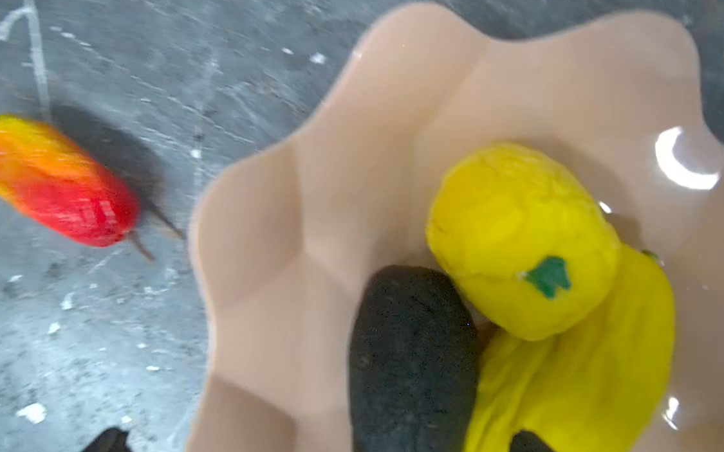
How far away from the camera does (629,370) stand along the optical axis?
163mm

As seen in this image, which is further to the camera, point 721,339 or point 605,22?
point 721,339

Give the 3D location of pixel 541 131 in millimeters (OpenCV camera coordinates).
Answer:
(76, -39, 190)

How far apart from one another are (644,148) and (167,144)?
0.711 ft

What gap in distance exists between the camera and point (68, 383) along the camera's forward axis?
0.21 m

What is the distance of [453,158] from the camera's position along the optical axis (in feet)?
0.65

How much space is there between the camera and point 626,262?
0.17 meters

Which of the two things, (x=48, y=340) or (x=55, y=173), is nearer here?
(x=55, y=173)

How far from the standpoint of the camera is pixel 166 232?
0.21 metres

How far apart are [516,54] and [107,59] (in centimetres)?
19.7

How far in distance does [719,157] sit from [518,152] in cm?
8.0

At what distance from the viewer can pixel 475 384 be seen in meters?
0.17

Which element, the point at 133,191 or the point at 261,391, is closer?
the point at 261,391

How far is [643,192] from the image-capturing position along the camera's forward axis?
194 mm

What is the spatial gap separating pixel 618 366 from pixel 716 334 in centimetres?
6.5

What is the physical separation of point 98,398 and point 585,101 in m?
0.25

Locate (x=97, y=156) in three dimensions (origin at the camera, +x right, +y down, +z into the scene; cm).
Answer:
(-13.5, -3.3, 20.9)

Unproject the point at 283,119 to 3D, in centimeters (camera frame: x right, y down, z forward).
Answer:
(-4.1, -5.2, 21.7)

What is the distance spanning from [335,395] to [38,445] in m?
0.15

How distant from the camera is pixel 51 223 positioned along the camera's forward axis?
0.18 meters

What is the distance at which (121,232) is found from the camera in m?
0.19
